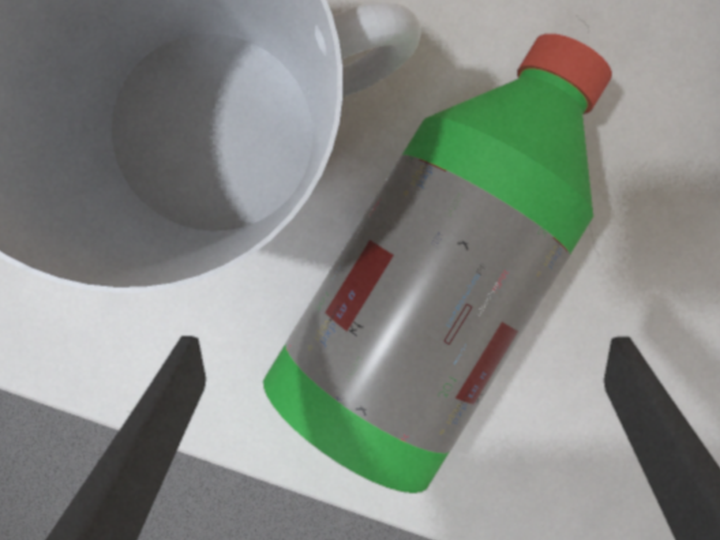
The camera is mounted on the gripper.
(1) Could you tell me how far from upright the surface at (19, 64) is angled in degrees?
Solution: About 2 deg
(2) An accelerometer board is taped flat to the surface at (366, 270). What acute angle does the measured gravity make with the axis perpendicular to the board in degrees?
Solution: About 52 deg
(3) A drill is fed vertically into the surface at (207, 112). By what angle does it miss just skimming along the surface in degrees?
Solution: About 90 deg
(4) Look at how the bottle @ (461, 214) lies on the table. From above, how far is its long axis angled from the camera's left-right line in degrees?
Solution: About 58 deg
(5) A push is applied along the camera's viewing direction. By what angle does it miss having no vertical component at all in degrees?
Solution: About 81 deg
